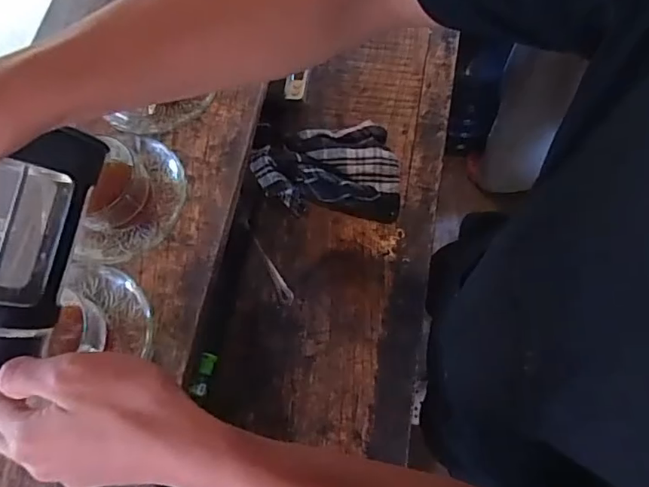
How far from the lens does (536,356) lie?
32.5cm

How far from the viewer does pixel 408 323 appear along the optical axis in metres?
0.593

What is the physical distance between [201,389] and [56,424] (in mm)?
330

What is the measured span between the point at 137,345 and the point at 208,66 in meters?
0.291

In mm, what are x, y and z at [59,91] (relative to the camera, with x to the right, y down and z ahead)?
(-128, -73, 255)

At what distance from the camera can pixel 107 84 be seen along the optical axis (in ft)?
0.882

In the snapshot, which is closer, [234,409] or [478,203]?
[234,409]

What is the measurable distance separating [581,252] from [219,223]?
1.128 ft

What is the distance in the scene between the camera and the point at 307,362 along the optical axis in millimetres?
597

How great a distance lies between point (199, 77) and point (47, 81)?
79 mm

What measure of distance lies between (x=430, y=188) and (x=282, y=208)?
0.645ft

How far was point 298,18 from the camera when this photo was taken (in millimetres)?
305

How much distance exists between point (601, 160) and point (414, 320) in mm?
343

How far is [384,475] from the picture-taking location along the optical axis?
1.057 ft

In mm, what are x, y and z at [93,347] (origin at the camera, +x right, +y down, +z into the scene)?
(-188, 85, 428)

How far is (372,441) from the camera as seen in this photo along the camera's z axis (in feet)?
1.806

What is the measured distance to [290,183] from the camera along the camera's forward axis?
2.088ft

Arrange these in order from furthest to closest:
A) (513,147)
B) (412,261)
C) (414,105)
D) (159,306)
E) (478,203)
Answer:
(478,203), (513,147), (414,105), (412,261), (159,306)

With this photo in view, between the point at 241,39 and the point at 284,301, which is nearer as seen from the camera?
the point at 241,39

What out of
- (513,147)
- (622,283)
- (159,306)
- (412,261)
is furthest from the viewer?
(513,147)

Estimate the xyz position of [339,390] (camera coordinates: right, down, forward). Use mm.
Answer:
(18, 168, 580)

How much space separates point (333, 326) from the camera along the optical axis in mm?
607

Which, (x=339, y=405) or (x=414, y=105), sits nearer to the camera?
(x=339, y=405)
